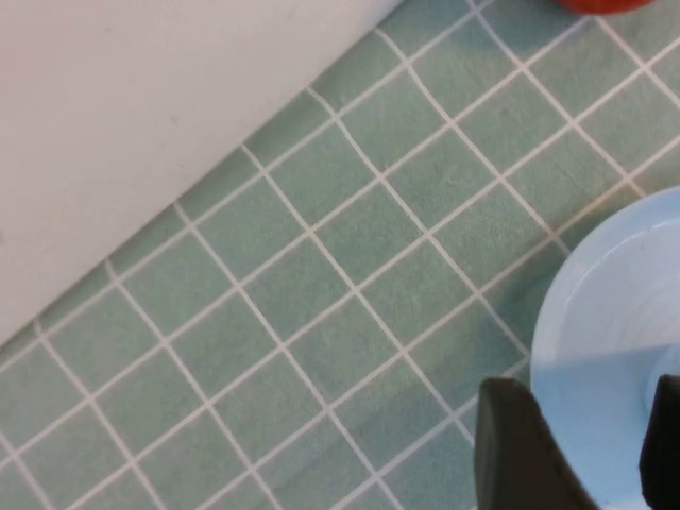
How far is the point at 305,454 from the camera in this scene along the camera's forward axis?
35.3 centimetres

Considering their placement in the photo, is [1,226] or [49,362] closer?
[1,226]

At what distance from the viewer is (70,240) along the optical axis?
0.34 m

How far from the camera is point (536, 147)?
1.208ft

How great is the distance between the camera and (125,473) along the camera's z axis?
1.200 ft

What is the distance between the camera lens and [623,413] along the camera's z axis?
325 mm

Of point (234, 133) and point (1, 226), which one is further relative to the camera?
point (234, 133)

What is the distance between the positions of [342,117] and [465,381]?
0.552 ft

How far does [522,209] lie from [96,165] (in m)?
0.22

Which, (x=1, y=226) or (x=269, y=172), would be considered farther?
(x=269, y=172)

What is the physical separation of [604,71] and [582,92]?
0.058ft

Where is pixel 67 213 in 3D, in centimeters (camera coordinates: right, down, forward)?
(-13.5, -2.4, 32.0)

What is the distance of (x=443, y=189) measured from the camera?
14.54 inches

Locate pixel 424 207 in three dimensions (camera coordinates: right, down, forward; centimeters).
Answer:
(4.7, -3.1, 36.9)

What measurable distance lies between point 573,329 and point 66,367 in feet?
0.94

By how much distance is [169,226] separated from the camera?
385 mm

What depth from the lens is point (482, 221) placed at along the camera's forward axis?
362mm

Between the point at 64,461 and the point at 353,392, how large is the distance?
17.0 cm

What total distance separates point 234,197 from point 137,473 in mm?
166

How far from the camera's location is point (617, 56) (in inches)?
14.77

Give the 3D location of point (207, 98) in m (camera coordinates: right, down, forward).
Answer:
(-0.067, -0.082, 0.324)
